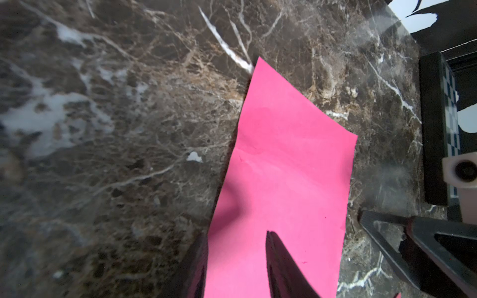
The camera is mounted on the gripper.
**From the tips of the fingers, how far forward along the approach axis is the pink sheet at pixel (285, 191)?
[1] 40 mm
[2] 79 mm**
1

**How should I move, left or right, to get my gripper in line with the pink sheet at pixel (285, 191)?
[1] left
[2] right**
2

